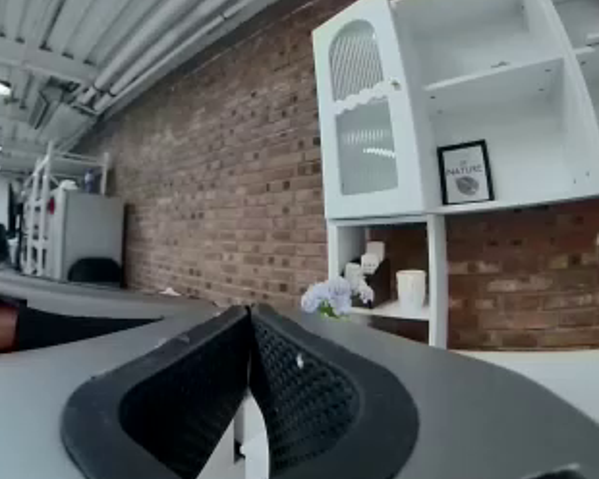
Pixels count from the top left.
At what distance from the camera does the point at (364,300) appear? [millimeters] Roughly is fine. 741
Verify: the point at (333,12) has smaller depth from the camera than the point at (89,238). yes
What's the camera's distance to the point at (176,70)? [millimeters] Roughly is fine. 1871
Can you tell how far the point at (58,250) is from the camera? [millimeters] Roughly is fine. 1763
From this vantage point, how far off is the point at (364,205)? [millimeters] Roughly is fine. 795
What's the range from the camera to the point at (371,248)? [millimeters] Roughly is fine. 933
